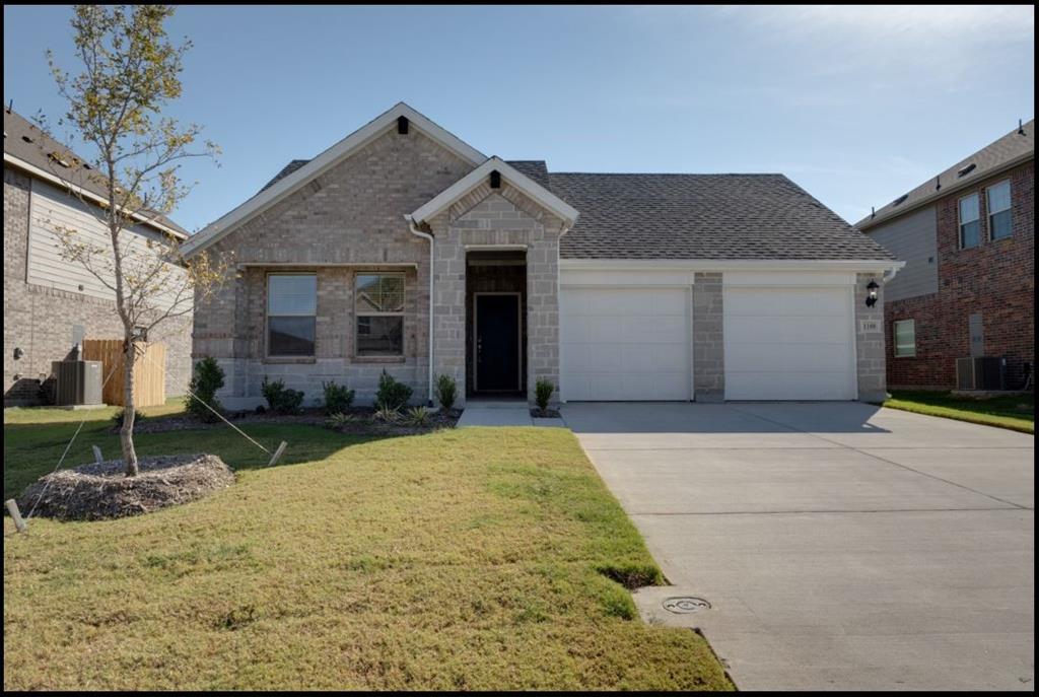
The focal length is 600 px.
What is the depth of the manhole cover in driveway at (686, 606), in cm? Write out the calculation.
Opposite edges: (661, 605), (711, 605)
True span ≈ 29.5 cm
Apparent span = 711 - 661 = 50 px
Depth = focal length * true span / apparent span = 600 * 29.5 / 50 = 354.0 cm
